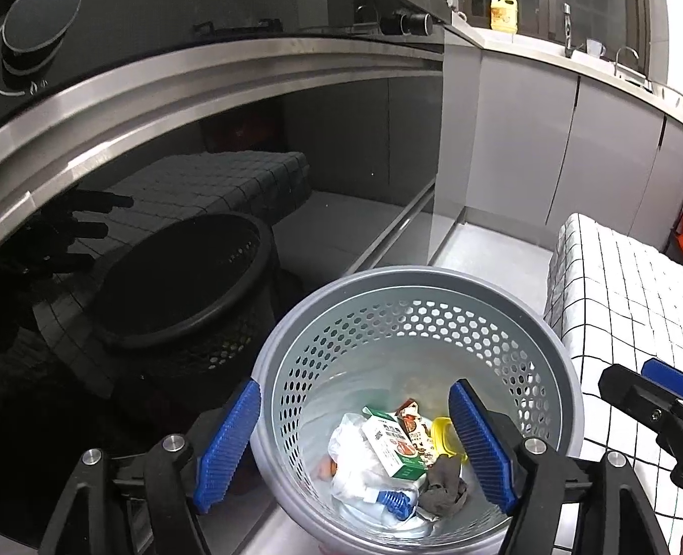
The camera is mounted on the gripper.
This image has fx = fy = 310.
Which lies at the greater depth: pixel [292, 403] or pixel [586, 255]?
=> pixel [586, 255]
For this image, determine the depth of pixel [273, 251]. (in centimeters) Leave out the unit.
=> 30.1
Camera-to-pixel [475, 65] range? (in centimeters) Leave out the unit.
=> 75.4
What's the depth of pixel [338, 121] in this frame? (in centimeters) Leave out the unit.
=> 30.3
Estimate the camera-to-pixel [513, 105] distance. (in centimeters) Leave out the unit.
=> 84.3
